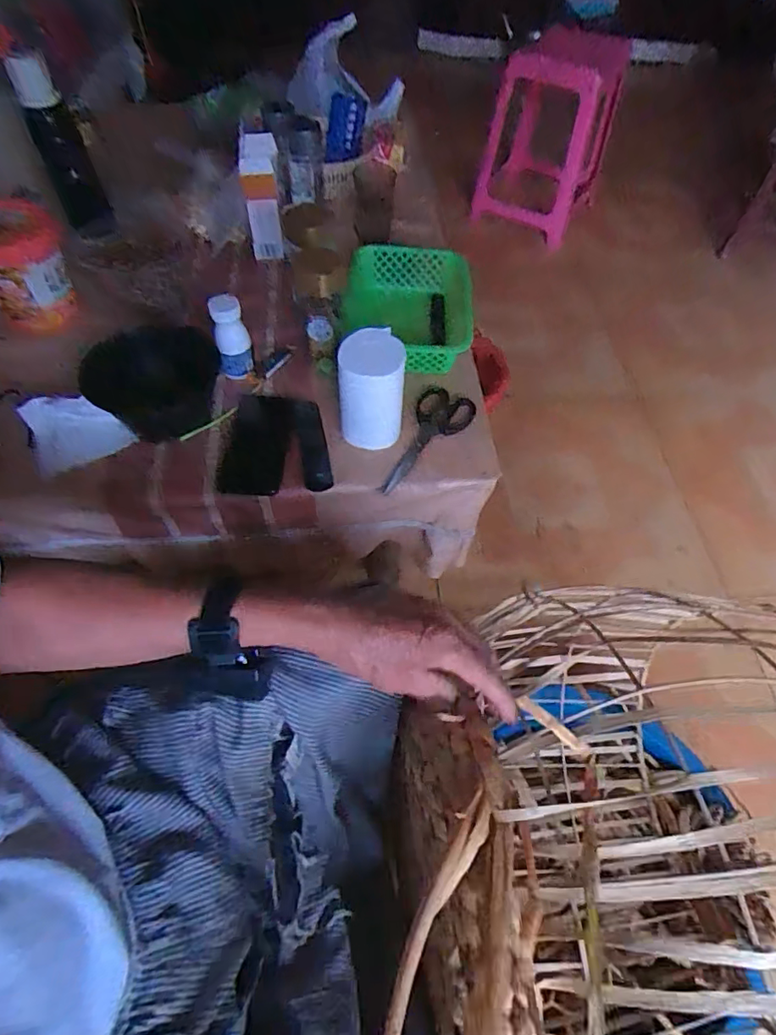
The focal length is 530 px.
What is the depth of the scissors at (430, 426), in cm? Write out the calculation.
Edges: (379, 491), (476, 407)
True size across the view ≈ 17.2 cm
Size in pixels = √((476 - 379)² + (491 - 407)²) = 128 px
Depth = focal length · true size / size in pixels = 530 · 17.2 / 128 = 71.2 cm
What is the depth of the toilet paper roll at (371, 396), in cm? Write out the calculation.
Edges: (373, 327), (373, 451)
True size across the view ≈ 15.7 cm
Size in pixels = 451 - 327 = 124 px
Depth = focal length · true size / size in pixels = 530 · 15.7 / 124 = 67.1 cm
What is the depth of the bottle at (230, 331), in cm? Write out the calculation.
Edges: (221, 294), (242, 379)
True size across the view ≈ 12.0 cm
Size in pixels = √((242 - 221)² + (379 - 294)²) = 88 px
Depth = focal length · true size / size in pixels = 530 · 12.0 / 88 = 72.3 cm
